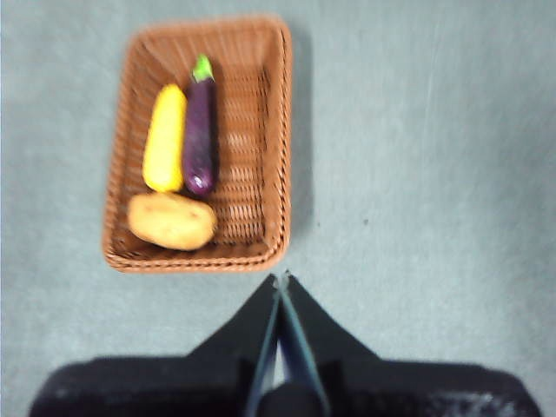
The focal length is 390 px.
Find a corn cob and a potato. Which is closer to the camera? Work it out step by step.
Corn cob: pixel (164, 136), depth ≈ 42.9 cm
Potato: pixel (171, 221), depth ≈ 38.8 cm
Depths: 38.8 < 42.9
Closer: potato
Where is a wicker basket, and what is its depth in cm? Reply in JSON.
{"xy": [240, 143], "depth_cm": 46.7}
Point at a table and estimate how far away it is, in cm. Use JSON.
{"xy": [417, 173], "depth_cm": 44.2}
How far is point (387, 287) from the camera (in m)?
0.418
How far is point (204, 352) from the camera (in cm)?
8.0
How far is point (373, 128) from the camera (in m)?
0.461
